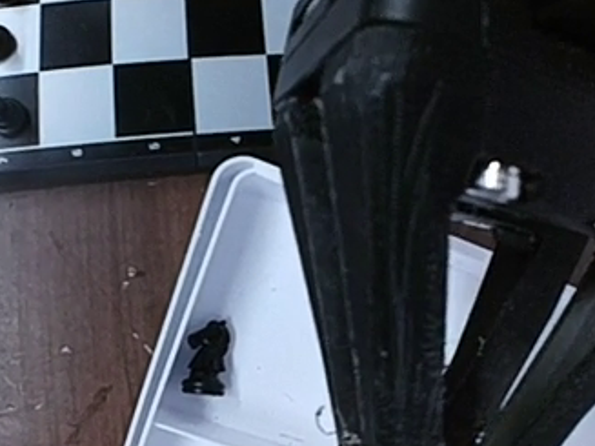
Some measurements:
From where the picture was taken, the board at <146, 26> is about 9.7 inches away.
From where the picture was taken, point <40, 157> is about 9.2 inches away.
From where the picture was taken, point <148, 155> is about 9.5 inches away.
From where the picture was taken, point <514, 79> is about 2.5 inches away.
